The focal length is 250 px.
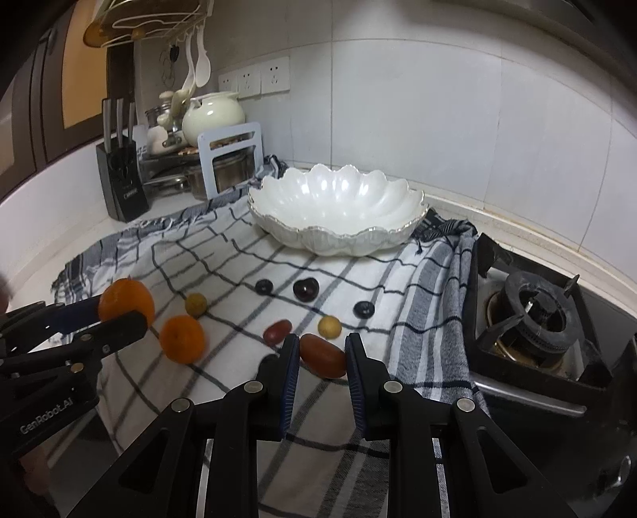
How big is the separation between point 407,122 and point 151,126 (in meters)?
0.673

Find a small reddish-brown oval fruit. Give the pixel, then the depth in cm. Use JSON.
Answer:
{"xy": [323, 356], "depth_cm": 11.3}

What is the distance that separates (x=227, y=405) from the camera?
62 mm

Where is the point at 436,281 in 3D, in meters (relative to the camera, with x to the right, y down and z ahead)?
(0.144, 0.010, 0.288)

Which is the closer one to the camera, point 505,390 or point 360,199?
point 505,390

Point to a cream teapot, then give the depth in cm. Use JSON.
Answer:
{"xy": [213, 114], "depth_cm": 42.2}

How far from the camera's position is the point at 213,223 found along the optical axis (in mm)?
413

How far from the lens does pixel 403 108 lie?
1.205 ft

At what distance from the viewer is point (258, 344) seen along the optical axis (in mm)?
229

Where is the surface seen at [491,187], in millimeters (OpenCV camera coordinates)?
(321, -164, 363)

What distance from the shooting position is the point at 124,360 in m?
0.193

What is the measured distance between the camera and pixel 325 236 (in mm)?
270

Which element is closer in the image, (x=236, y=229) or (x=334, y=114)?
(x=236, y=229)

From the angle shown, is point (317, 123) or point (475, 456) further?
point (317, 123)

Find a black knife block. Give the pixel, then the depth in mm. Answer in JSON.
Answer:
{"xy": [122, 187], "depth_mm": 431}

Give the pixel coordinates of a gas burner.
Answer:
(534, 319)

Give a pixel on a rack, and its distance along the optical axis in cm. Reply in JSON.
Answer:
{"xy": [231, 159], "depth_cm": 49.9}

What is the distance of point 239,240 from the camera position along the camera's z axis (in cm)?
38.0

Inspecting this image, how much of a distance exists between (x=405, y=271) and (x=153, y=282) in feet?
1.180

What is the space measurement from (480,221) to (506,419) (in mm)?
375

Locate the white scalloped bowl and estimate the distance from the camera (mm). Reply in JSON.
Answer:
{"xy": [339, 207], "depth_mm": 452}

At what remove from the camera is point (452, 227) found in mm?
351

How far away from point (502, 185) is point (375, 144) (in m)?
0.267
